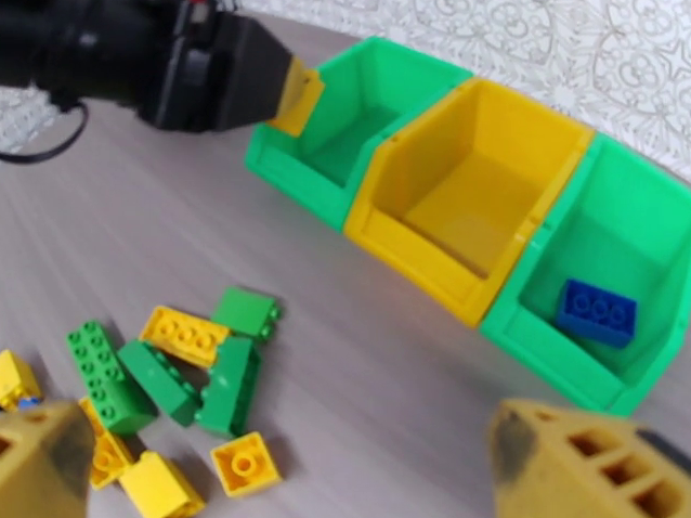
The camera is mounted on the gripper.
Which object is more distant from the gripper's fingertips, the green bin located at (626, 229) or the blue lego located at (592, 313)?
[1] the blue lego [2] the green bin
[2]
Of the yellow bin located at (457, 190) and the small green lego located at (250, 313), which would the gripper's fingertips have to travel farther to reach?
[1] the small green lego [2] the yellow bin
[2]
